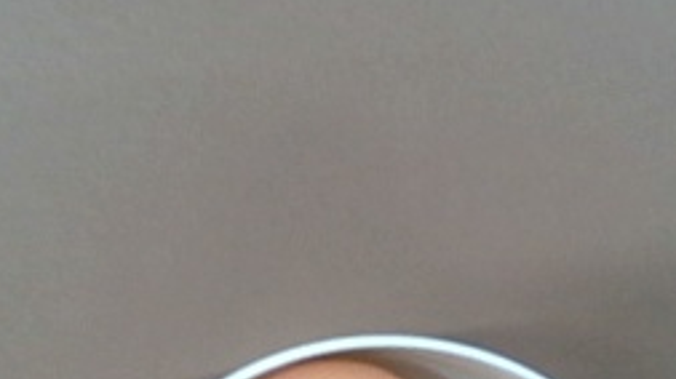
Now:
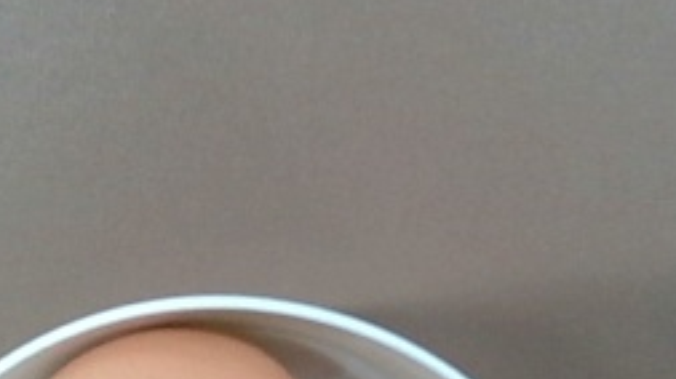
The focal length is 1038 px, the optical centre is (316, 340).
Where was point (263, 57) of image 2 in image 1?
[370, 126]
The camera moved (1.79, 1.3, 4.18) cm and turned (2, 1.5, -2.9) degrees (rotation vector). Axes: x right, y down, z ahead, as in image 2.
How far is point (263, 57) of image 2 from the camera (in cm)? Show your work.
Match in image 1: (370, 126)
Lens distortion: small
Corrected for the turn = (370, 126) rotated by (-2, -1.5, 2.9) degrees = (352, 166)
Shift in y = 166 - 57 = 109 px
Pixels from centre = 166 - 340 = -174 px
Depth = (focal length * move down - pixels from centre * move ahead) / shift = (1038 * 1.3 - (-174) * 4.18) / 109 = (1349.4 - (-727.32)) / 109 = 2076.72 / 109 = 19.1 cm
